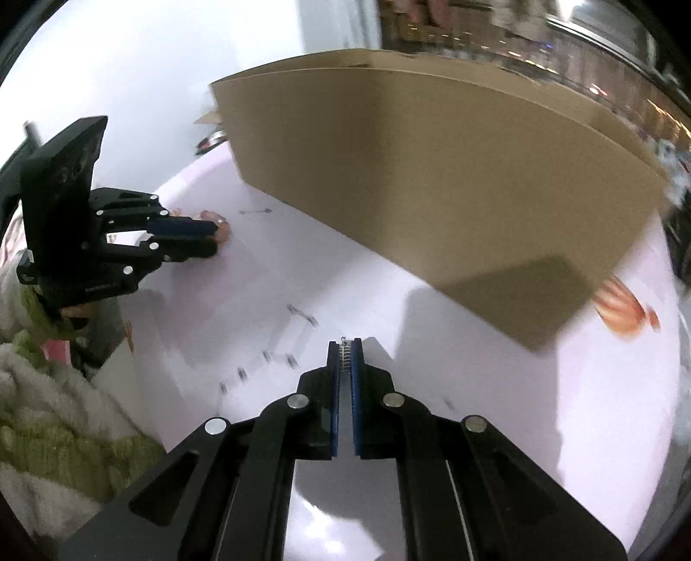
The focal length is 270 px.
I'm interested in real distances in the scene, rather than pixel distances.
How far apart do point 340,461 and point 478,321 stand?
0.102 metres

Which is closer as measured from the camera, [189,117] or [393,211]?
[393,211]

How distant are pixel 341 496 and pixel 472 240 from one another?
0.128 meters

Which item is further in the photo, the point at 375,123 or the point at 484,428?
the point at 375,123

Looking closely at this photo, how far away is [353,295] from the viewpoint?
0.152 m

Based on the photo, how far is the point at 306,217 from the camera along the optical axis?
0.199 m

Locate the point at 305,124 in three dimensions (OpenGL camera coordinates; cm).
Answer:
(-2.1, 8.9, -12.5)

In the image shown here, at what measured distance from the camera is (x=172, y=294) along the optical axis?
0.560ft

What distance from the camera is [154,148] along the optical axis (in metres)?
1.002

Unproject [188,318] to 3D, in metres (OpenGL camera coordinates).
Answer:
(-0.104, -0.022, -0.156)

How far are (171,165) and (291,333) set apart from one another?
153.5 cm

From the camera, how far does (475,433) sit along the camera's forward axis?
6.1 cm

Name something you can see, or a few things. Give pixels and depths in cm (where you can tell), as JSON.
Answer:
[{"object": "cardboard box", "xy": [432, 181], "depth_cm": 9.9}, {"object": "green fuzzy cloth", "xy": [52, 409]}]

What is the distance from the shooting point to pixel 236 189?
246 mm

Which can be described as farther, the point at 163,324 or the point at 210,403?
the point at 163,324

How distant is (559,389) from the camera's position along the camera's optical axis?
0.102 m

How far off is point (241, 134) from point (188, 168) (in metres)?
0.201

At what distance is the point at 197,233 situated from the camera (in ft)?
0.580
